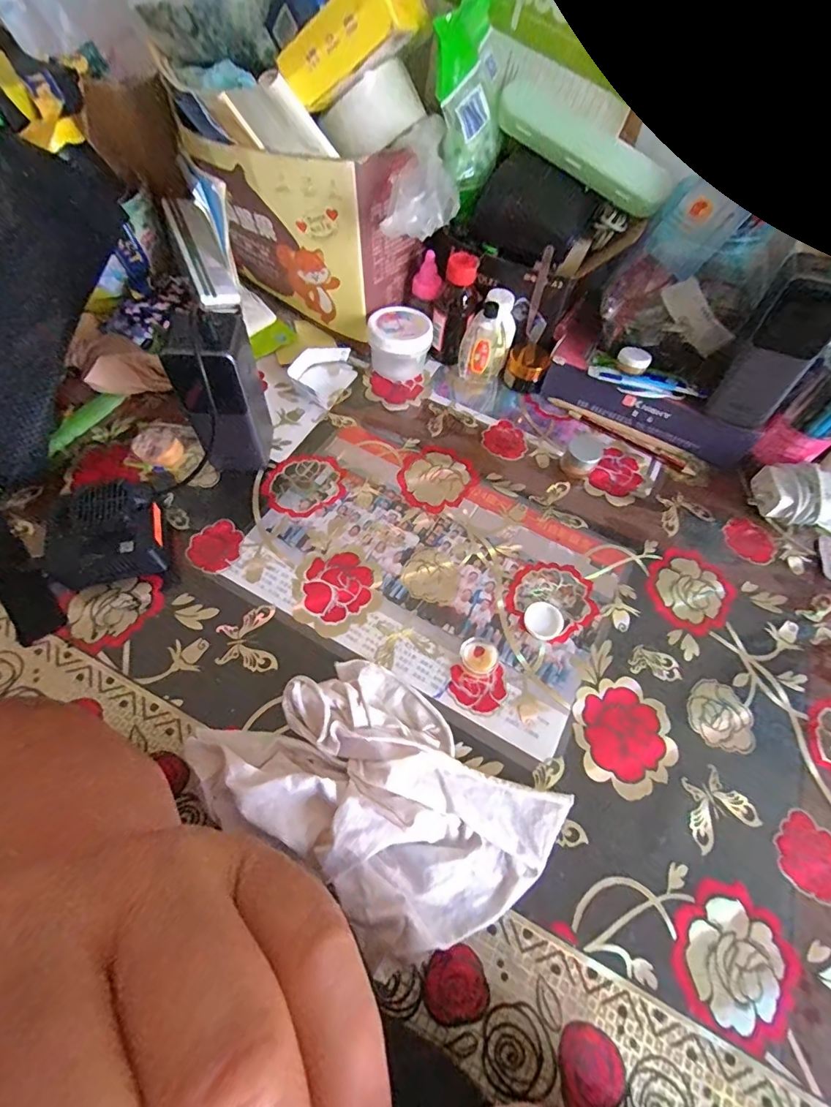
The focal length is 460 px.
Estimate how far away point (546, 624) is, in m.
0.38
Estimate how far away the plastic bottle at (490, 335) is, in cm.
49.7
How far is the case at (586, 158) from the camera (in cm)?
42.4
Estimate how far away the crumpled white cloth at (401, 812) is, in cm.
29.4
